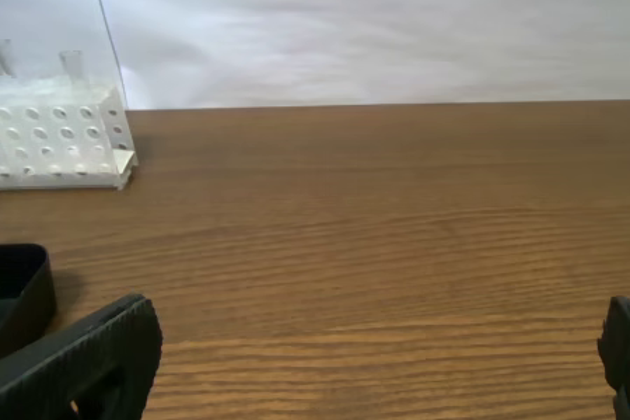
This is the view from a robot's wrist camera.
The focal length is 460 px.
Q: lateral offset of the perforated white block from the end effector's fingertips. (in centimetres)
left 33.0

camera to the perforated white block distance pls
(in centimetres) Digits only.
39.9

